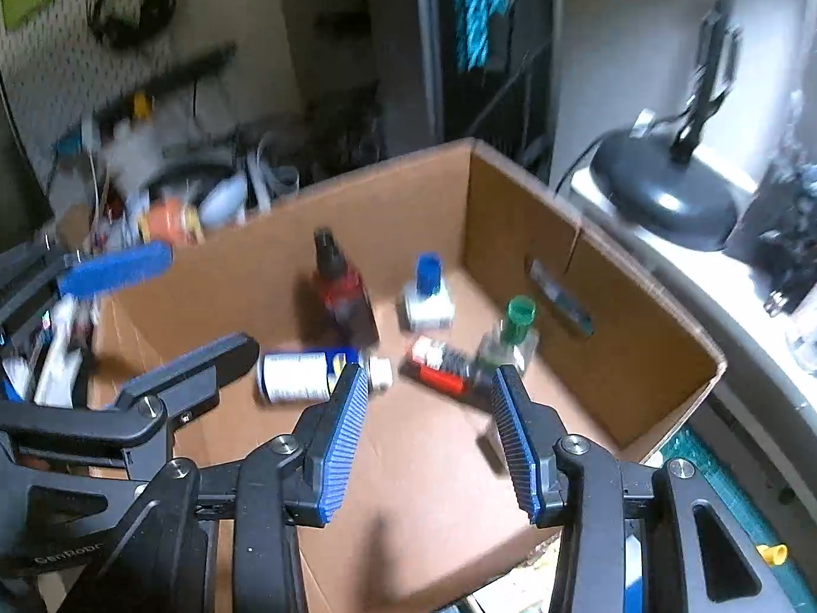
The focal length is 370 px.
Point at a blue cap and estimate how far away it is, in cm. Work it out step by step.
Pixel: (430, 265)
Edge pixels: (428, 253), (428, 296)
Size in pixels = 296 − 253 = 43 px
True size ≈ 3.9 cm
Depth = focal length × true size ÷ size in pixels = 370 × 3.9 ÷ 43 = 33.6 cm
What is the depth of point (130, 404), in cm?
7.4
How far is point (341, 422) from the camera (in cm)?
8.4
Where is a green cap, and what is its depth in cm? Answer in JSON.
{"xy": [519, 316], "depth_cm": 27.8}
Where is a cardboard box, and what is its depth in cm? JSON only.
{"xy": [430, 521], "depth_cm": 24.1}
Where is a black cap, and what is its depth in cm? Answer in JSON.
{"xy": [330, 262], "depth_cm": 26.4}
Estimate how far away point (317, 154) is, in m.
0.805
